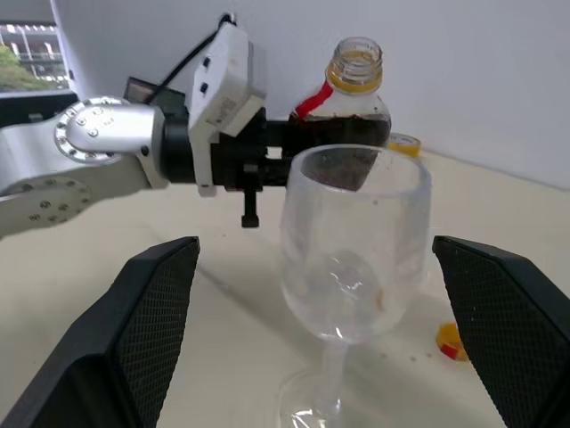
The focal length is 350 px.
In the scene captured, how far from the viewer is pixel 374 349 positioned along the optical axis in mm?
281

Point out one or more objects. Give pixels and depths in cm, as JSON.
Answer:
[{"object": "drink", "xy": [343, 130], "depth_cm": 21.8}]

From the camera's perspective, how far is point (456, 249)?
0.303ft

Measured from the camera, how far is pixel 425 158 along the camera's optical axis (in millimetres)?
660

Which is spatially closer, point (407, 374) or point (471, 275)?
point (471, 275)

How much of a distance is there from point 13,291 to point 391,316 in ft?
1.087

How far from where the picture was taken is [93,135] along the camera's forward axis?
0.222 meters

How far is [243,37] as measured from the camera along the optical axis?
183 mm

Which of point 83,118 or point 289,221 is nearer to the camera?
point 289,221

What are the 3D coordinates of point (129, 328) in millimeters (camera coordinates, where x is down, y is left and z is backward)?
(20, 27, -62)

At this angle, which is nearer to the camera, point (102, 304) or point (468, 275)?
point (102, 304)

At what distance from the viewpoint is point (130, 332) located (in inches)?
2.43

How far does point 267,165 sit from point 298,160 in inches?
2.58

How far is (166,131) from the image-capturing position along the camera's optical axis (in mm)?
233

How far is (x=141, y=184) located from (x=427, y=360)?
255 millimetres

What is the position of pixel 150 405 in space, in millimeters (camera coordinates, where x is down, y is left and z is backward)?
(38, 26, -68)

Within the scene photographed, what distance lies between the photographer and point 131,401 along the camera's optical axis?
6.2 cm

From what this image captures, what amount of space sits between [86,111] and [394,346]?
0.947ft
